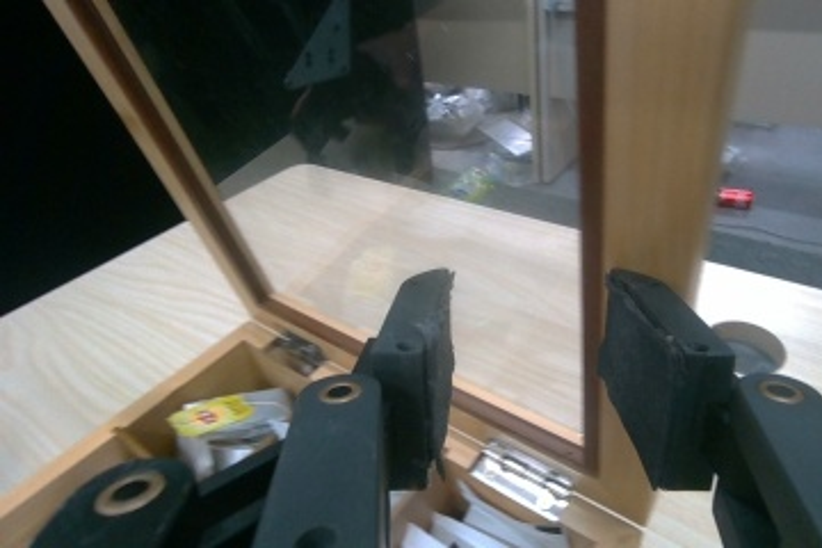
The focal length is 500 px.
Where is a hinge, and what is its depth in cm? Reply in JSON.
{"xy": [514, 473], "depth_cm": 19.2}
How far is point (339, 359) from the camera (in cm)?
24.3
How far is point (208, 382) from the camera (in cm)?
25.5
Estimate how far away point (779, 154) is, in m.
1.83
